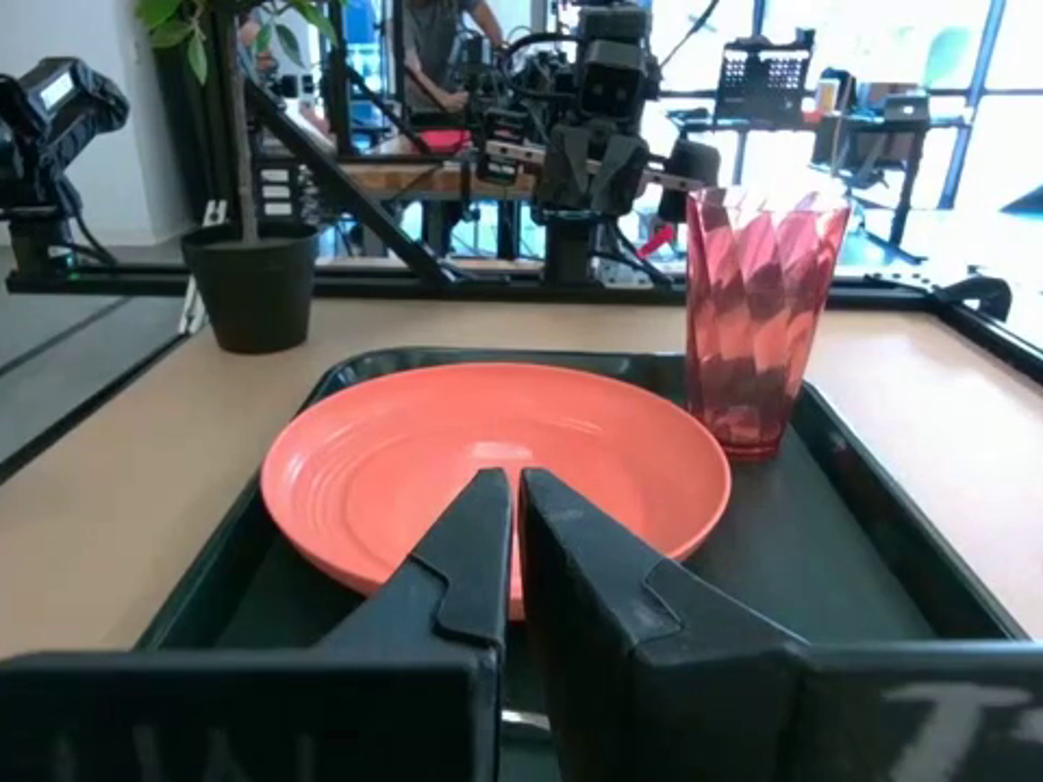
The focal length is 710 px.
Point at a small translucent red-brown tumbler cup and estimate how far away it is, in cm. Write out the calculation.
Pixel: (763, 235)
Endpoints: (763, 457), (769, 194)
Apparent span = sqrt((769 - 763)**2 + (457 - 194)**2) = 263 px
Physical span ~ 16.4 cm
Distance = focal length * physical span / apparent span = 710 * 16.4 / 263 = 44.3 cm
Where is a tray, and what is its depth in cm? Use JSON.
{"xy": [826, 552], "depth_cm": 36.7}
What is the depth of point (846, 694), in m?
0.035
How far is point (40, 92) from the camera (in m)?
0.666
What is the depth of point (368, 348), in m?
0.658
